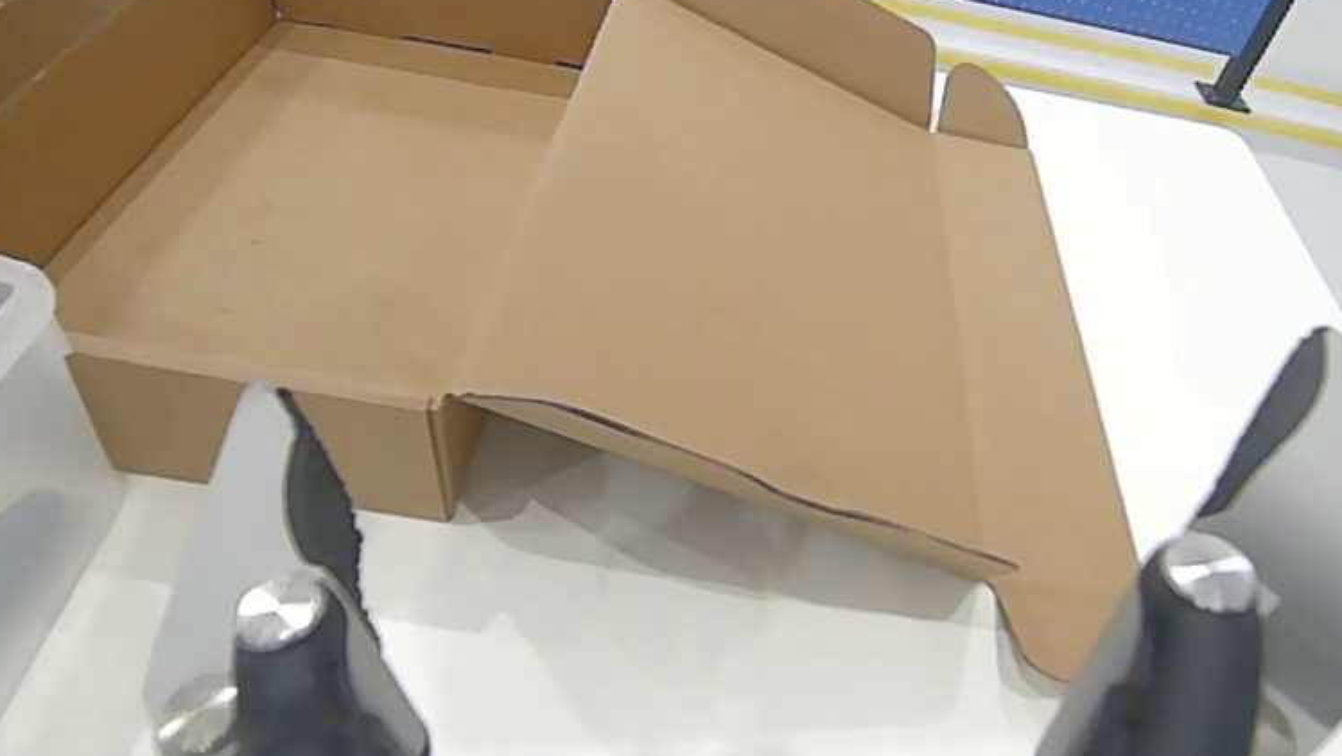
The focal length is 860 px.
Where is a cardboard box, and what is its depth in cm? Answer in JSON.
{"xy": [343, 164], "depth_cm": 42.8}
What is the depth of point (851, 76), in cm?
50.8
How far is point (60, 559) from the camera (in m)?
0.259
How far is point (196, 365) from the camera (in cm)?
26.0
